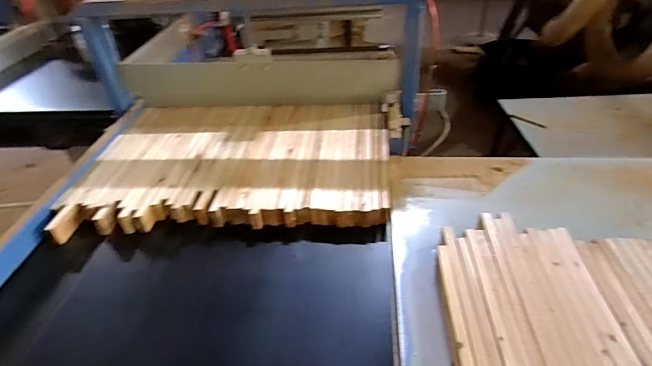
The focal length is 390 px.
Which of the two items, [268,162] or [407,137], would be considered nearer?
[268,162]

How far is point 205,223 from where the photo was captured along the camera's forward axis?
0.903 m

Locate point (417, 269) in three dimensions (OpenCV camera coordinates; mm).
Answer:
(178, 168, 755)

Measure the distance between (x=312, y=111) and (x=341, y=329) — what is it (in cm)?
71.0

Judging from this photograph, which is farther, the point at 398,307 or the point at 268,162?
the point at 268,162

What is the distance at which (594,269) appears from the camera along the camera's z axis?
0.675 meters

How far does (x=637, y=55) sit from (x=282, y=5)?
5.847 ft

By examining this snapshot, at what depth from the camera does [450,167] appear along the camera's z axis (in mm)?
1005

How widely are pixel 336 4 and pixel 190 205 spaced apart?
1.557 m

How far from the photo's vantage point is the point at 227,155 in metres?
1.051

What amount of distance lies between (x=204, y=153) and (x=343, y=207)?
1.459 feet

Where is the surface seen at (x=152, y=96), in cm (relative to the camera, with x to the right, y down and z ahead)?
(-55.7, -27.7, 125.5)

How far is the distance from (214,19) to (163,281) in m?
1.732

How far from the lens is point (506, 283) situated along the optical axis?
66.9 centimetres

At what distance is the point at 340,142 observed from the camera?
1054 mm

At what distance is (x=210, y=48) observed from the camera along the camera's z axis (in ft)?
7.124

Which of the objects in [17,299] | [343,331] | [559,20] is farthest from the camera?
[559,20]

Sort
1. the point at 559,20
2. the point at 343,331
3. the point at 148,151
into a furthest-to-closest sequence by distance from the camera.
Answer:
the point at 559,20 > the point at 148,151 > the point at 343,331

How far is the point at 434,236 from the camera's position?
0.815m

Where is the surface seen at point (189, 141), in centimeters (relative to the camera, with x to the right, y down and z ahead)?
(-38.8, -11.7, 110.7)

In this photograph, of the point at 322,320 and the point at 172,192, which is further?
the point at 172,192

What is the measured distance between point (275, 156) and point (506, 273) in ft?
2.028

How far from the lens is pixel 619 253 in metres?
0.709
